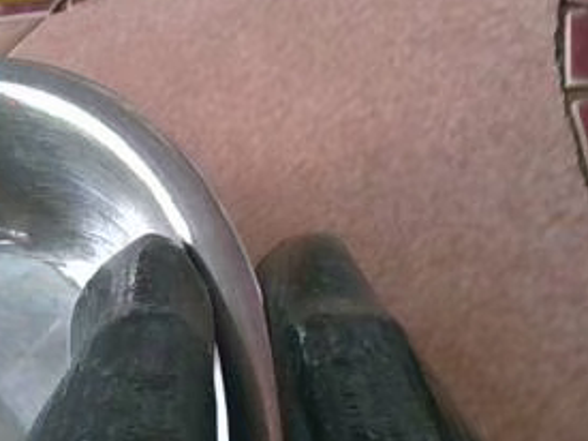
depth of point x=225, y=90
6 inches.
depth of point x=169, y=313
3 inches.
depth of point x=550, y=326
5 inches.
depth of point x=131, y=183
4 inches.
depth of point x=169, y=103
6 inches.
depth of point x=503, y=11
6 inches.
